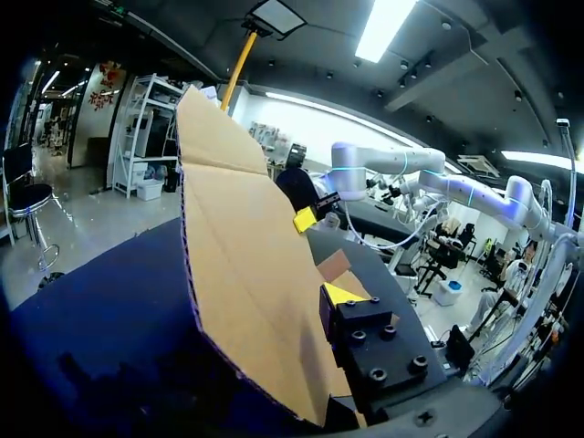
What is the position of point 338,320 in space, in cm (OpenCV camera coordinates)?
(2.0, 4.9, 7.7)

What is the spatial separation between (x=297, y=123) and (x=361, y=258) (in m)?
4.687

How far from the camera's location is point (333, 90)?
387.9 centimetres

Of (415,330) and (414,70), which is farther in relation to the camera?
(414,70)

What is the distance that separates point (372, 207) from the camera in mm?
2180

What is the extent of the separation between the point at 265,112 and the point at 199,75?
2.063 m

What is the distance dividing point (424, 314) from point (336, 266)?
6.916 feet

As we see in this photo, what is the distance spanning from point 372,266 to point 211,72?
498.5cm

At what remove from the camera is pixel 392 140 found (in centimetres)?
448.3

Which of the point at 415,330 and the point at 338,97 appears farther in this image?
the point at 338,97

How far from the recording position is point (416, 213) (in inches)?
73.69

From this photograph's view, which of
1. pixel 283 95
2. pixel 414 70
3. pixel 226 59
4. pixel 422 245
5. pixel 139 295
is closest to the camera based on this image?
pixel 139 295

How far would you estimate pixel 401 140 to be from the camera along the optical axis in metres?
4.424

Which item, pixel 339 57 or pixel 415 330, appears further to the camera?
pixel 339 57

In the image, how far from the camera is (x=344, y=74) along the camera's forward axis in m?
3.380

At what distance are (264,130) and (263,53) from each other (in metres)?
2.089

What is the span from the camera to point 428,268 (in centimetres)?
180.5

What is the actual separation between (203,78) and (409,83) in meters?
4.463

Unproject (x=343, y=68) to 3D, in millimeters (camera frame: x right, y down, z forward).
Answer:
(1062, -3094, 3152)

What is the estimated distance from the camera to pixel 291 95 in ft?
13.387

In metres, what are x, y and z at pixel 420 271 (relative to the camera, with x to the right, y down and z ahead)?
(2.179, 0.989, 2.700)

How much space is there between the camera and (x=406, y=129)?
3910 mm

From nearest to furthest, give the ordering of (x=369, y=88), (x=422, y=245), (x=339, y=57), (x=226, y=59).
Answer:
(x=422, y=245) < (x=339, y=57) < (x=226, y=59) < (x=369, y=88)
